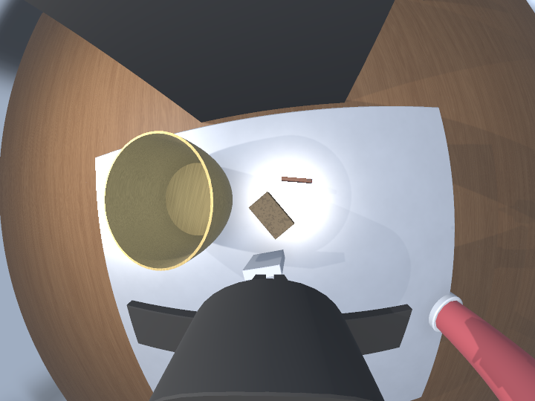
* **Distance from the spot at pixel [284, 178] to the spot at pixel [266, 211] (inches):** 2.4
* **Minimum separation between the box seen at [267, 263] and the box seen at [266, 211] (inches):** 1.0
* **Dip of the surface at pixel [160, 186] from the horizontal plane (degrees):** 74
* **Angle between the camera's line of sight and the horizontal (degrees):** 83
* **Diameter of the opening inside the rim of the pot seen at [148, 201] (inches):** 6.8
